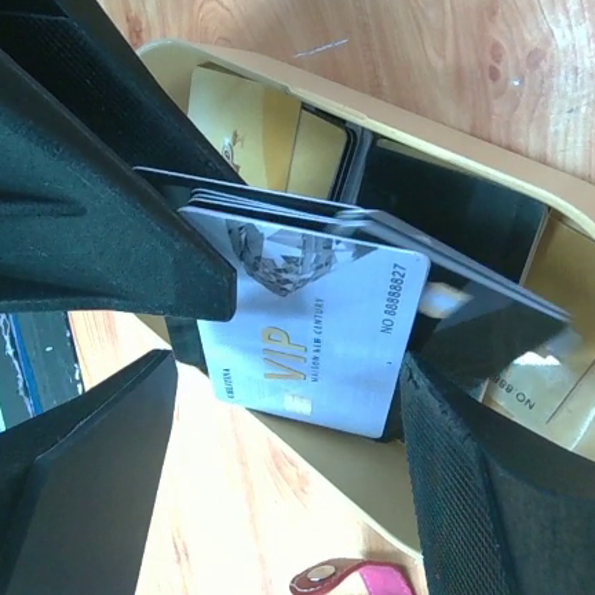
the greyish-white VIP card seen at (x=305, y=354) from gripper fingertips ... 7mm
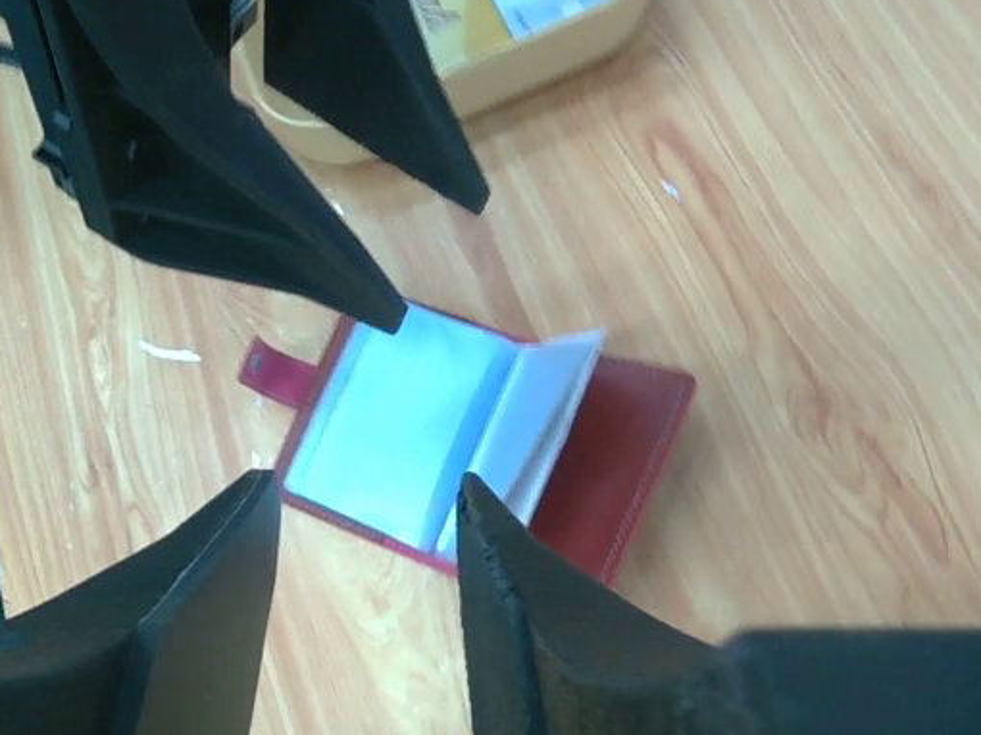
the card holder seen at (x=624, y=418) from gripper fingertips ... 190mm
